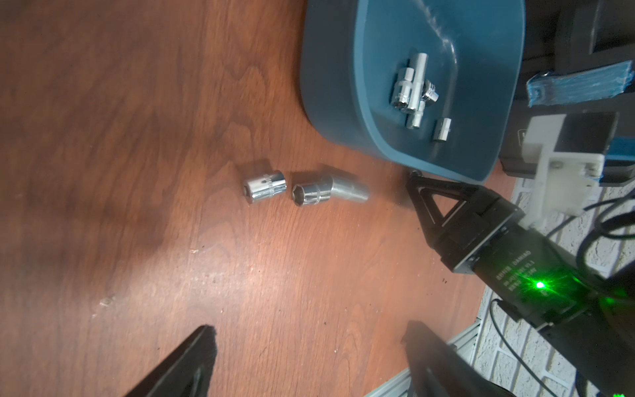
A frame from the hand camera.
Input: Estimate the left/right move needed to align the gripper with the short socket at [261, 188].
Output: Roughly 3.3 cm to the left.
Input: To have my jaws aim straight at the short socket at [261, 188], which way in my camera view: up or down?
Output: It has to go up to point at the short socket at [261, 188].
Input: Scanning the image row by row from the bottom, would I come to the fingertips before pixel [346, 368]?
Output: No.
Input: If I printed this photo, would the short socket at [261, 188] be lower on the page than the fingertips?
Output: No.
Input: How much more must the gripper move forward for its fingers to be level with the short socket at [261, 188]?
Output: About 6.6 cm along the axis.
